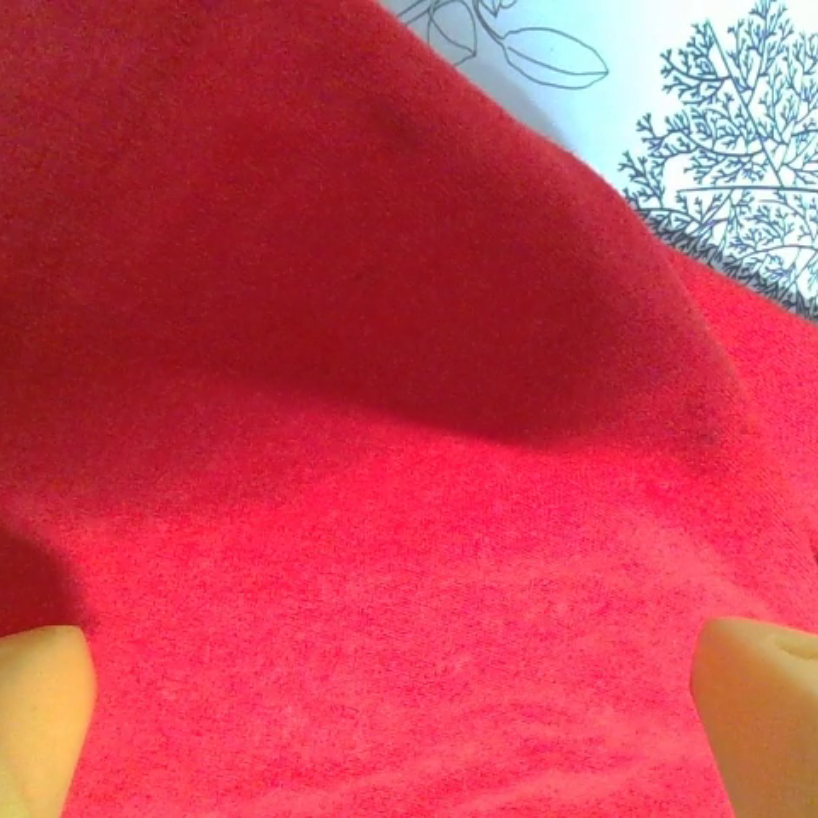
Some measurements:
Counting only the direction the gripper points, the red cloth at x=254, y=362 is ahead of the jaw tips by 0.025 metres.
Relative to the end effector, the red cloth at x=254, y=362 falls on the left.
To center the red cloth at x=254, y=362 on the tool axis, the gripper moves 0.021 metres left and 0.034 metres up.
